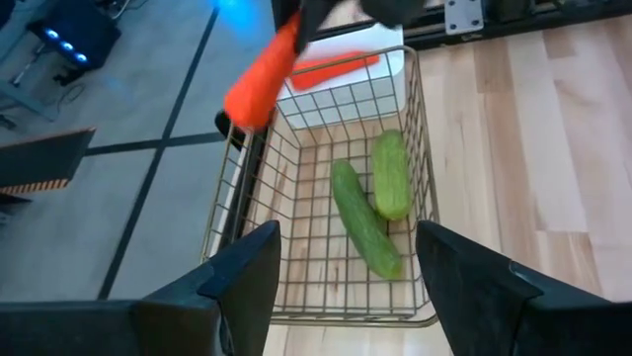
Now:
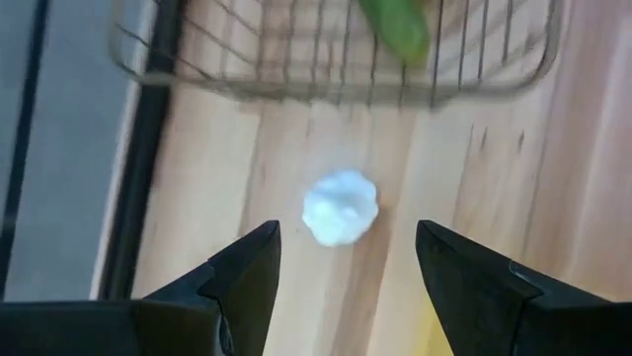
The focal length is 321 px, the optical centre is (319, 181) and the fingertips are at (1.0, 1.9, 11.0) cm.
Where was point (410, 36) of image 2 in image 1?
[387, 264]
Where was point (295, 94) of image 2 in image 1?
[312, 314]
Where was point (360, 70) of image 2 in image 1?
[359, 286]
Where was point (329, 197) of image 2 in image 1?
out of view
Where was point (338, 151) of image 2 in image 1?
out of view
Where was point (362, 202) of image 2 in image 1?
out of view
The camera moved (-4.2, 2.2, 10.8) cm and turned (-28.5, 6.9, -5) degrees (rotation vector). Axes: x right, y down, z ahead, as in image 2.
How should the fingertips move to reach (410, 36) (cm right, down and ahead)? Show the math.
In image 1: (387, 264)
Lens distortion: small
With the camera's turn undone = (387, 264) rotated by (28.5, -6.9, 5) degrees = (346, 105)
Disparity in y = 105 - 36 = 69 px
Pixels from centre = 105 - 181 = -76 px
Depth = (focal length * move down - pixels from centre * move ahead) / disparity = (321 * 2.2 - (-76) * 10.8) / 69 = (706.2 - (-820.8)) / 69 = 1527 / 69 = 22.1 cm
Right of the camera = (x - centre x) * depth / focal length = (410 - 319) * 22.1 / 321 = 6.3 cm
Down from the camera = (y - centre y) * depth / focal length = (36 - 181) * 22.1 / 321 = -10.0 cm
Offset = (right, down, depth) - fingertips = (6.3, -10.0, 22.1) - (1.0, 1.9, 11.0) = (5.3, -11.9, 11.1) cm
Is that point where the fingertips would close? no
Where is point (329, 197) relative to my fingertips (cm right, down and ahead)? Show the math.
In image 1: out of view, so can't triangulate
Depth: about 23.1 cm
Right of the camera = (x - centre x) * depth / focal length = (329 - 319) * 23.1 / 321 = 0.7 cm
Down from the camera = (y - centre y) * depth / focal length = (197 - 181) * 23.1 / 321 = 1.2 cm
Offset = (right, down, depth) - fingertips = (0.7, 1.2, 23.1) - (1.0, 1.9, 11.0) = (-0.3, -0.7, 12.1) cm
Is that point where the fingertips would close? no
